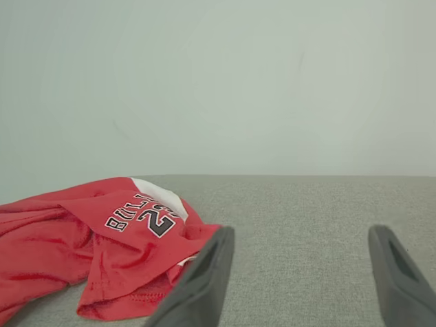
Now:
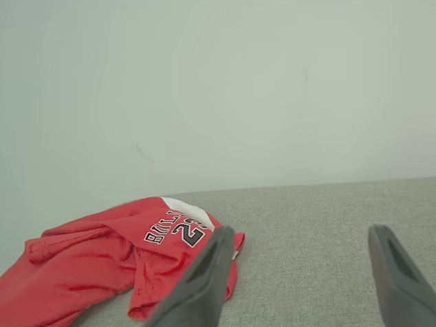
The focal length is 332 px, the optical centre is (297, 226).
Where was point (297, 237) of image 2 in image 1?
[280, 233]
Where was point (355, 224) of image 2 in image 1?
[344, 222]
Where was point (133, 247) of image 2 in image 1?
[92, 233]
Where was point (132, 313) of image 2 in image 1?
[82, 310]
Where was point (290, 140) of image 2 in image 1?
[280, 126]
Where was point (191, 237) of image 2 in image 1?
[159, 226]
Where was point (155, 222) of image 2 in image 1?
[120, 206]
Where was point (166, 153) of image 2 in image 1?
[145, 131]
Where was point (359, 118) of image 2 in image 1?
[355, 109]
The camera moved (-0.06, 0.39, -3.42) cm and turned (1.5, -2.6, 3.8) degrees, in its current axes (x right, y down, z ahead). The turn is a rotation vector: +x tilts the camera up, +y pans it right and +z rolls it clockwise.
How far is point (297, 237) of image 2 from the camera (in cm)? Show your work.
Same point in image 1: (280, 233)
Lens distortion: small
With the camera's turn undone = (280, 233) rotated by (-1.5, 2.6, -3.8) degrees = (296, 242)
Shift in y = 242 - 237 = 5 px, too small to triangulate
Estimated depth ~ 33.8 cm
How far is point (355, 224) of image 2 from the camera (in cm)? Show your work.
Same point in image 1: (344, 222)
Lens distortion: small
With the camera's turn undone = (344, 222) rotated by (-1.5, 2.6, -3.8) degrees = (359, 227)
Shift in x = 359 - 355 = 4 px, too small to triangulate
Estimated depth ~ 35.2 cm
